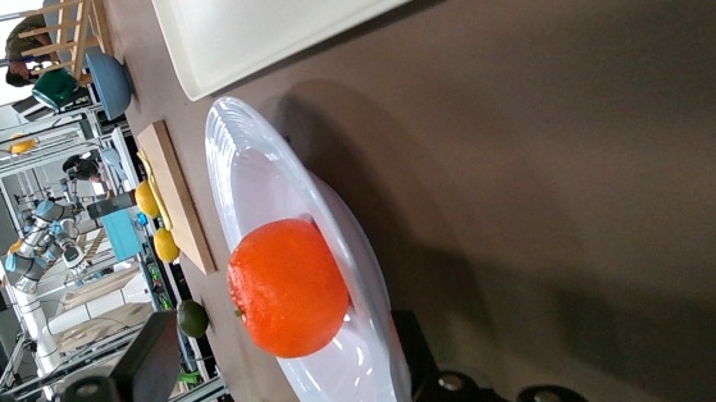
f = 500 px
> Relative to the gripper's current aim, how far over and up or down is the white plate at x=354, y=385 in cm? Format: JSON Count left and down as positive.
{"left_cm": -3, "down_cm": 8}
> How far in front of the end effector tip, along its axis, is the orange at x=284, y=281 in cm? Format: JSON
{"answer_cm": 7}
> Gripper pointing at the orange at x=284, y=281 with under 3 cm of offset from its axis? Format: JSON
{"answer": true}
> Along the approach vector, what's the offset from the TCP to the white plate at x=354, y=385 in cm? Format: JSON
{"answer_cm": 10}
